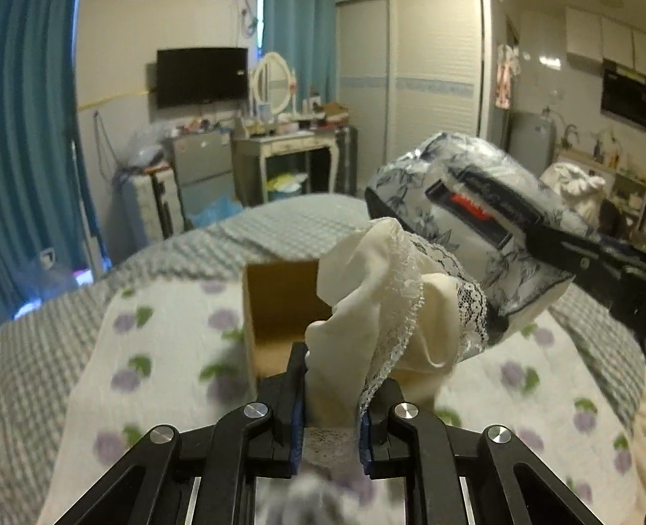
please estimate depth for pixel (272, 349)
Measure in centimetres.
38.9 cm
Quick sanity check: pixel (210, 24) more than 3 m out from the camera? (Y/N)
N
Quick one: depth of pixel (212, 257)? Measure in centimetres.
56.5 cm
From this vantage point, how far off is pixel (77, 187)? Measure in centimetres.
147.4 cm
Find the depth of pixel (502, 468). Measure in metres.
0.049 m
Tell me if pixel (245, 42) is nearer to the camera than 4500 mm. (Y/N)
Y
